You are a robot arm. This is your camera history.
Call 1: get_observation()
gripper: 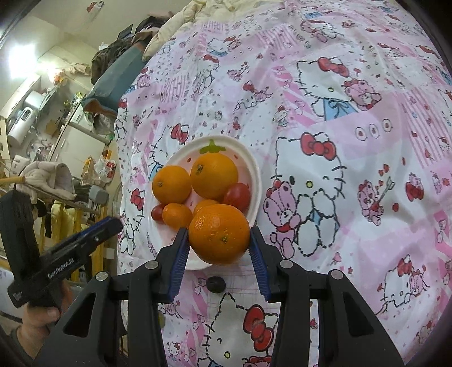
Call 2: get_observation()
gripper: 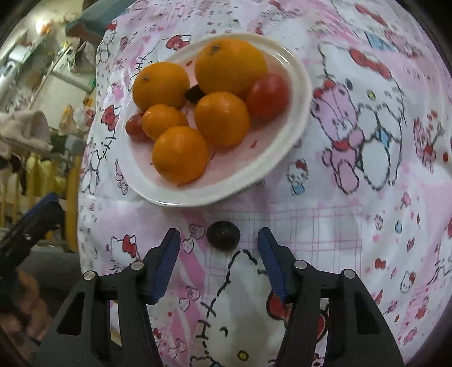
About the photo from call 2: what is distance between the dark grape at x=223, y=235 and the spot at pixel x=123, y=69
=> 30.9 cm.
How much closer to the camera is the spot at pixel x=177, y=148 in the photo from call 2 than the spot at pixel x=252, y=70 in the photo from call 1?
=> 15.4 cm.
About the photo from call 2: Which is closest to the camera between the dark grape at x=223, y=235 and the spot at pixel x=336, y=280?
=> The spot at pixel x=336, y=280.
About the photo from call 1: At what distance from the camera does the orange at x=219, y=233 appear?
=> 10.3 cm.
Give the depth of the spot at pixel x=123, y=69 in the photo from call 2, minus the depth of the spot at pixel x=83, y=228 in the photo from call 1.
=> -116.1 cm.
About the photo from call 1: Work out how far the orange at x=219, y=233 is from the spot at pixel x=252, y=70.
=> 30.3 cm.
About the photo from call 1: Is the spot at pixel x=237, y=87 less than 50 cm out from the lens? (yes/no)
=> Yes.
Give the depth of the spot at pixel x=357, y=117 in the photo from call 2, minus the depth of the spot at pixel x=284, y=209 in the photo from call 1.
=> -8.7 cm.
